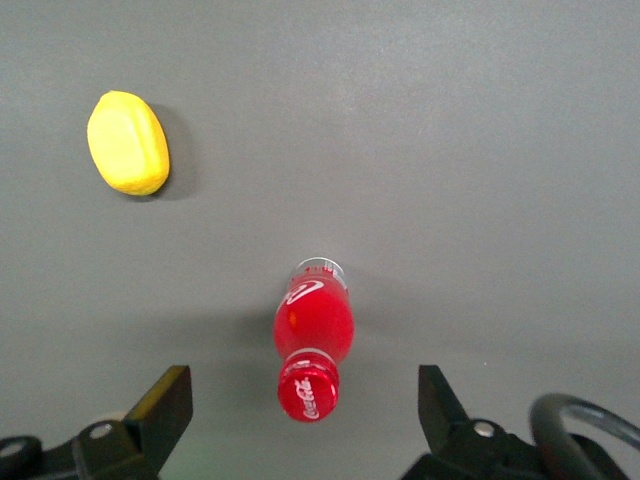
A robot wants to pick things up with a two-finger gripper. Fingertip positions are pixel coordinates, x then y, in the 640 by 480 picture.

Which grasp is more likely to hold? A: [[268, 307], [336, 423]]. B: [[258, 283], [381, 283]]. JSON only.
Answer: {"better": "A", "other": "misses"}

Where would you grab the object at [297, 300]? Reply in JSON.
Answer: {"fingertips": [[246, 393], [371, 322]]}

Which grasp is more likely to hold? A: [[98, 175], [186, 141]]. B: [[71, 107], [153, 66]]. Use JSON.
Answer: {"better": "A", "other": "slips"}

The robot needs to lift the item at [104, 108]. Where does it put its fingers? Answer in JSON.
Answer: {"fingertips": [[89, 154], [187, 135]]}

